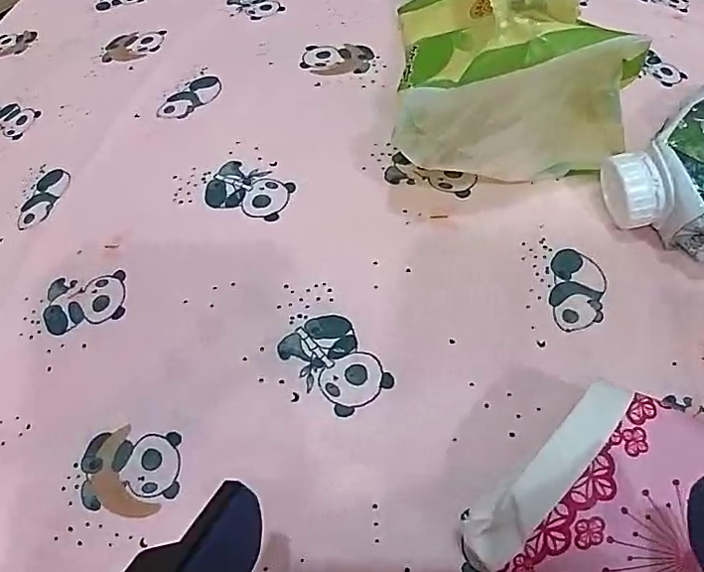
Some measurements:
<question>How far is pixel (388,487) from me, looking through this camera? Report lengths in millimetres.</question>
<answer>164</answer>
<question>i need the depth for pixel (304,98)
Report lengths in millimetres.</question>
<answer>262</answer>
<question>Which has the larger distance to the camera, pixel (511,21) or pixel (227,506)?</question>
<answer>pixel (511,21)</answer>
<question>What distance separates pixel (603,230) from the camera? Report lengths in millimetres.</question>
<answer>213</answer>
